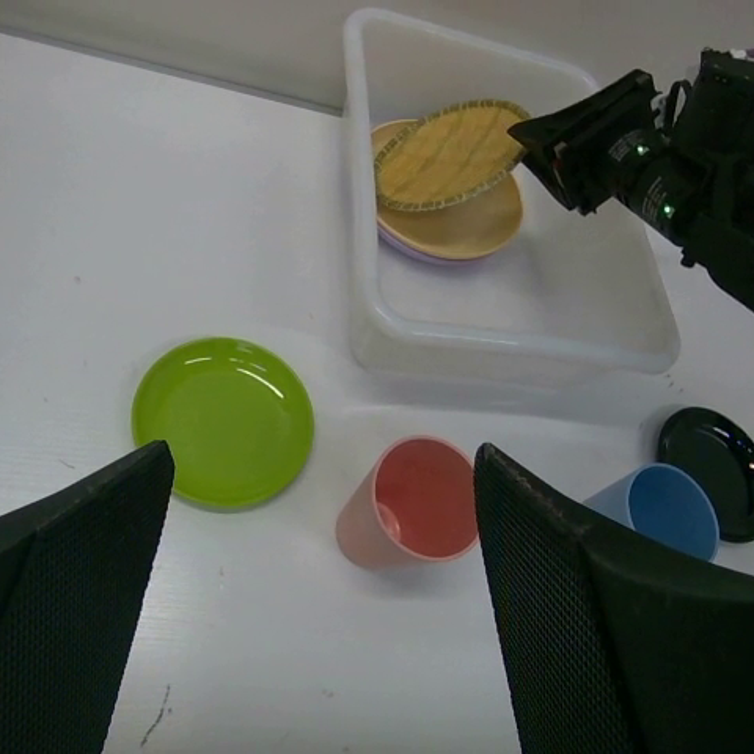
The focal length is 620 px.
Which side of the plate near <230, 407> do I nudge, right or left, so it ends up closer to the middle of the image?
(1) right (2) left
2
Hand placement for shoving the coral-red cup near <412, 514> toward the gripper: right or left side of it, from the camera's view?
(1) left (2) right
2
